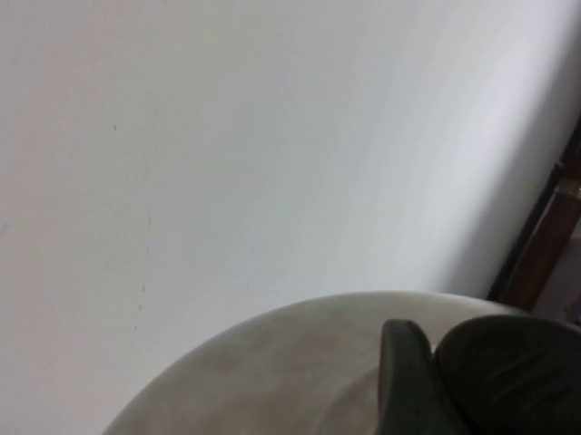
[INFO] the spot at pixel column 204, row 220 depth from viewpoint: 0.508 meters
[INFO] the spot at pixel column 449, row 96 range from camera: 0.763 meters
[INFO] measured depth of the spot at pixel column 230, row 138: 0.485 meters
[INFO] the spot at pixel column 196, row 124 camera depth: 0.450 meters
